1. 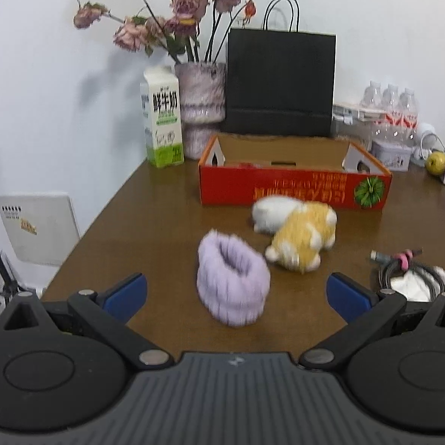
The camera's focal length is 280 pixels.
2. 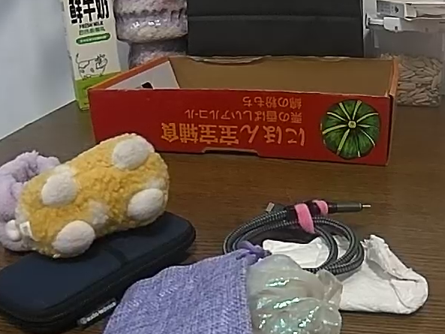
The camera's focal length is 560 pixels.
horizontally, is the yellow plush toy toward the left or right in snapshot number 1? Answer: right
